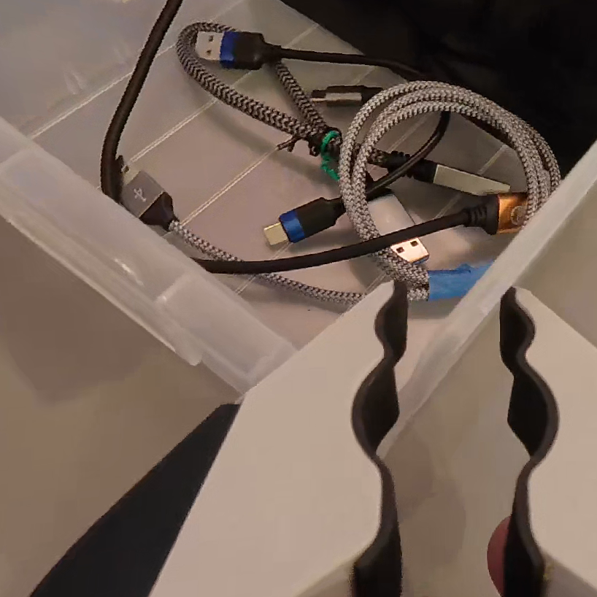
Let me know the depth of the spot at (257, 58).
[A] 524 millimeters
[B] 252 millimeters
B
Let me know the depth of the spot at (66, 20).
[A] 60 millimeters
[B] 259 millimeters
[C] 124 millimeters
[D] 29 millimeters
B
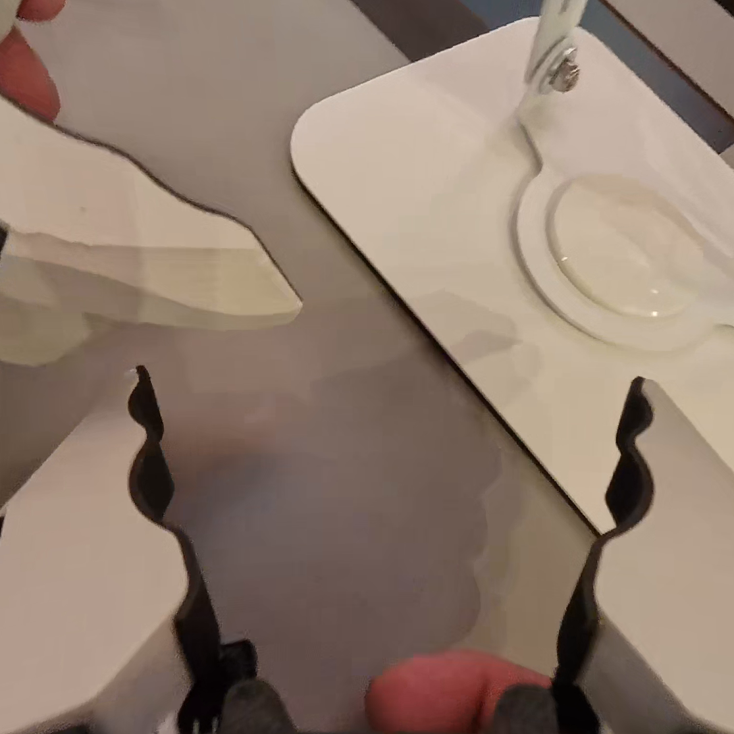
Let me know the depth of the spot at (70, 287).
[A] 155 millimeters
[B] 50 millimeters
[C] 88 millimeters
C
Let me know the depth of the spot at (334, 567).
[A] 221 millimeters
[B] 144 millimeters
B
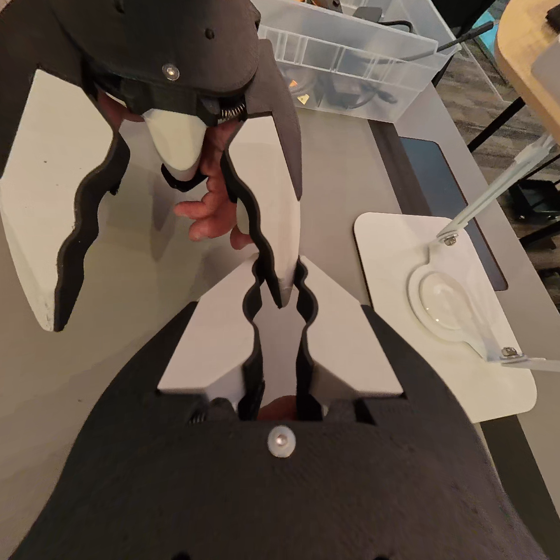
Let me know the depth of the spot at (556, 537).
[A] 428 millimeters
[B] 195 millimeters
B
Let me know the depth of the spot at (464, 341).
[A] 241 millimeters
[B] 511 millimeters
A
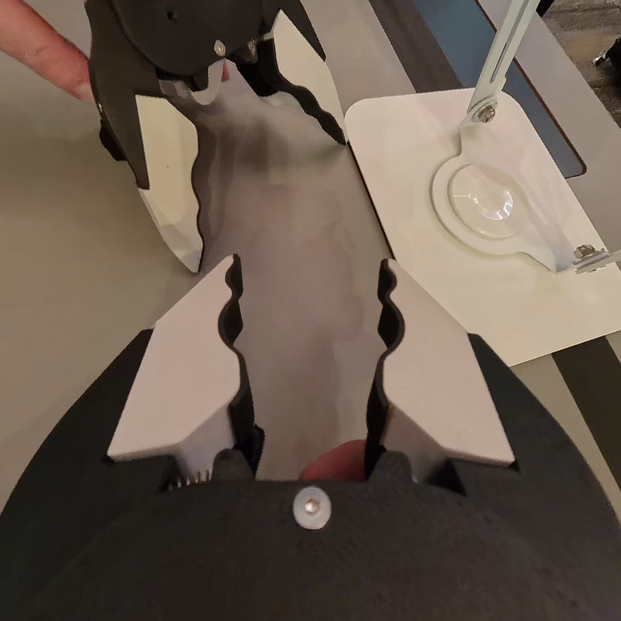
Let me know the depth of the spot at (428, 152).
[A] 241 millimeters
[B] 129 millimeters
A
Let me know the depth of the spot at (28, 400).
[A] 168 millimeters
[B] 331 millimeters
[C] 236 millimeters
A
